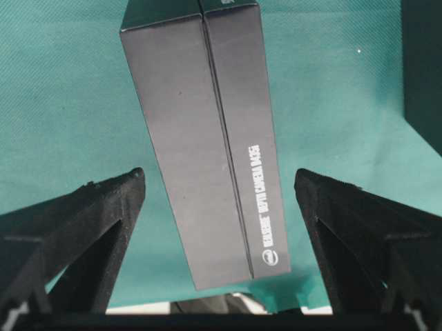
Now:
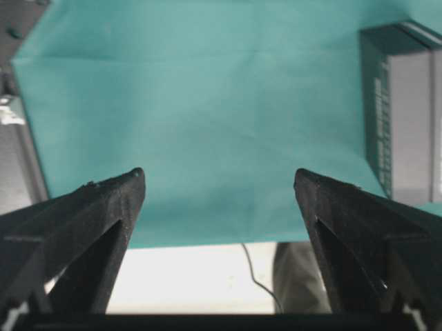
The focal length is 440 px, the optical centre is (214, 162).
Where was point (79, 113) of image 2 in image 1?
out of view
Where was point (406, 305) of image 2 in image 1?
on the gripper
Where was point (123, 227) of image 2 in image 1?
on the gripper
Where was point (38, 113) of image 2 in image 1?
out of view
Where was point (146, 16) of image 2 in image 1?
out of view
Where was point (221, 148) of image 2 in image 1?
out of view
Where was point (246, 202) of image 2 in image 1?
hidden
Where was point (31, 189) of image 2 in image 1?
out of view
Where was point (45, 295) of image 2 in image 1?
on the gripper
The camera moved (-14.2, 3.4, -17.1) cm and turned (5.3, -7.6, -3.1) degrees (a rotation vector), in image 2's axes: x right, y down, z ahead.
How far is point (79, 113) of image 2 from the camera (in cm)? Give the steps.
Match in image 1: out of view, so can't triangulate
Estimated depth ≈ 44.7 cm
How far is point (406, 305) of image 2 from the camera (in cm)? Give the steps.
Match in image 1: it moves with the camera, so can't triangulate
Estimated depth ≈ 8.6 cm
